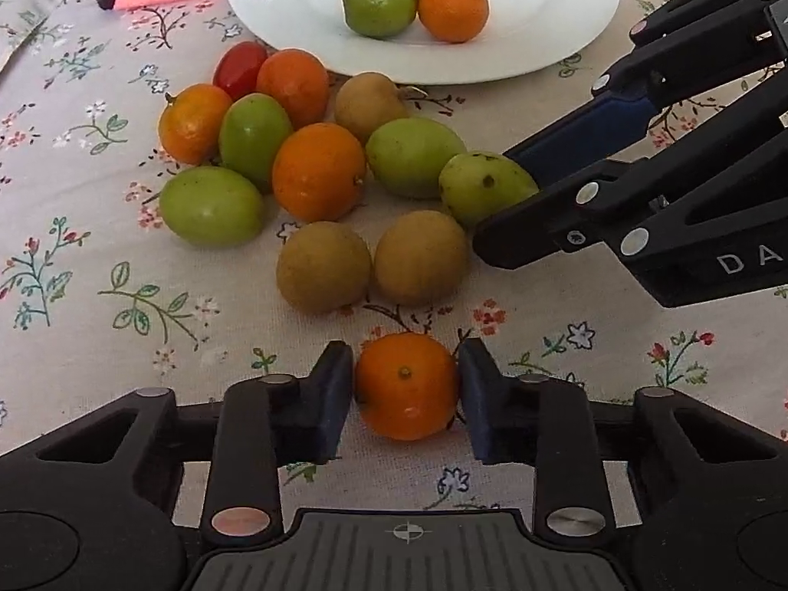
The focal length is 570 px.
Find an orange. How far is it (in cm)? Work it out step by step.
Pixel: (407, 384)
Edge pixels: (406, 333), (406, 440)
Size in pixels = 440 - 333 = 107 px
Physical size ≈ 2.8 cm
Distance = focal length × physical size / size in pixels = 570 × 2.8 / 107 = 14.9 cm
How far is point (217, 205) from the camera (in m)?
0.179
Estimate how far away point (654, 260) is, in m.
0.105
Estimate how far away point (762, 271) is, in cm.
9.1
